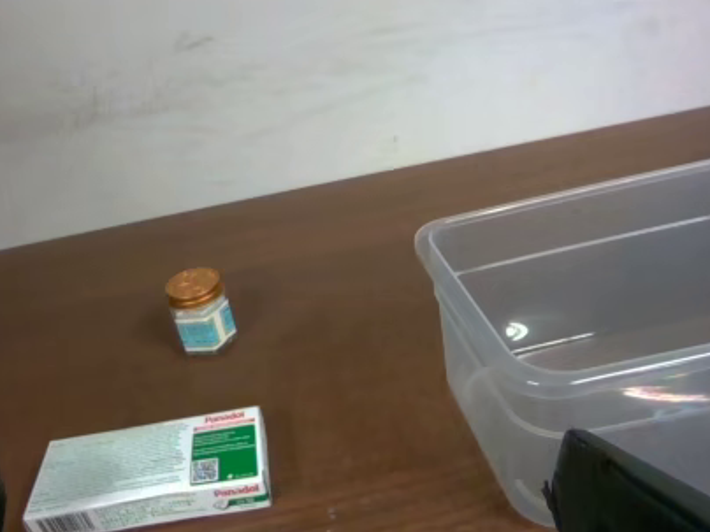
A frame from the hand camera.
[request] What distance is the small gold-lidded jar at pixel 197,297 from the camera at, in m? Leave out the unit.
[reply] 0.39
[request] The container at pixel 638,290 — how far ahead of the fingertips along the approach axis, in m? Leave out the unit.
[reply] 0.21
[request] How should I move, left or right, to get my gripper in line with the container at pixel 638,290?
[reply] right
[request] Left or right: which way must the jaws travel to line up with the small gold-lidded jar at pixel 197,297?
[reply] left
